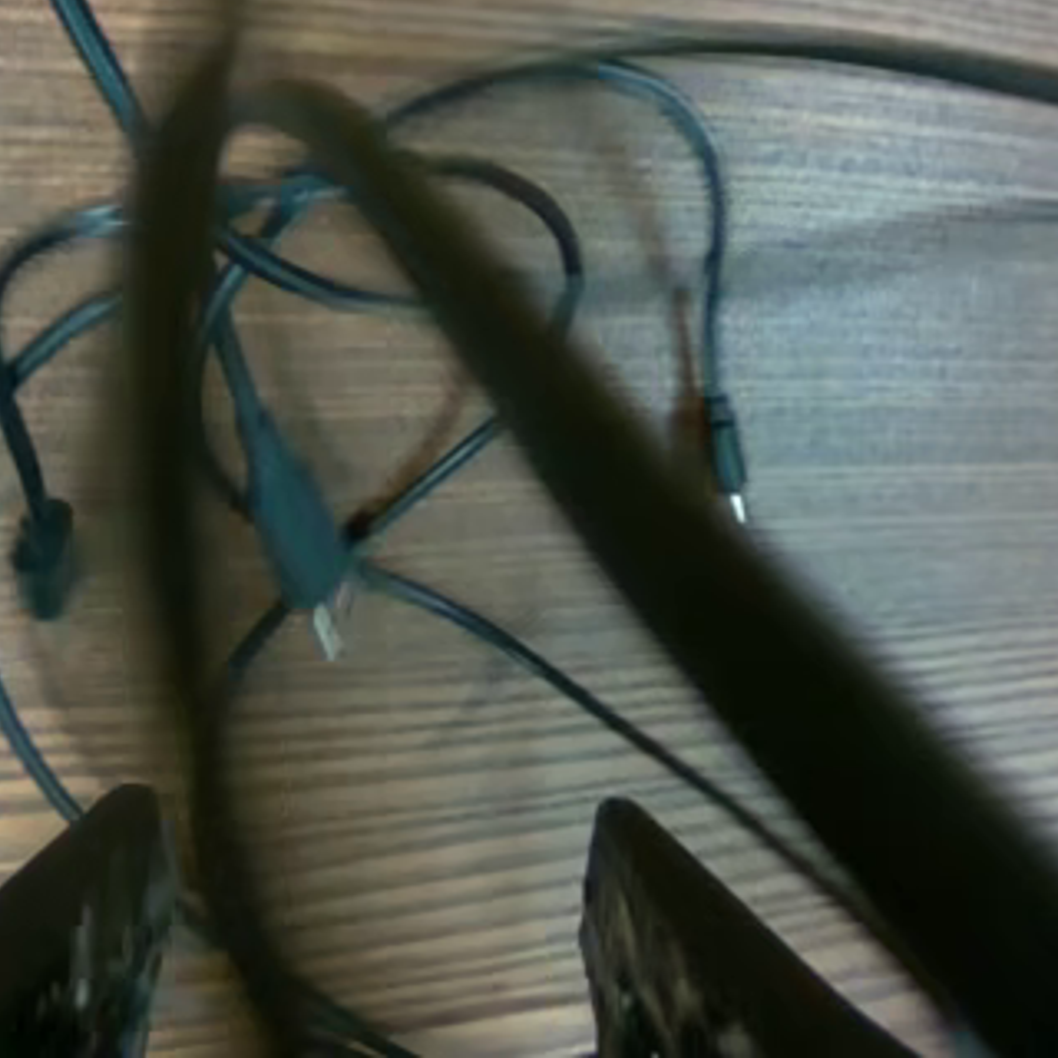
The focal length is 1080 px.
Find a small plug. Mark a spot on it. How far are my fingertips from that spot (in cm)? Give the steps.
Where the fingertips would meet: at (377, 845), depth ~ 9.5 cm
Small plug: at (44, 550), depth ~ 19.2 cm
Ahead = object depth - fingertip depth = 19.2 - 9.5 = 9.7 cm
Right of the fingertips ~ -6.1 cm
Down from the fingertips ~ -1.8 cm
Total distance = sqrt(ahead**2 + right**2 + down**2) = sqrt(9.7**2 + (-6.1)**2 + (-1.8)**2) = 11.6 cm
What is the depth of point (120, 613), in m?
0.201
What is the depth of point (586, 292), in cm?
21.1
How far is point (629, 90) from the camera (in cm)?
20.2
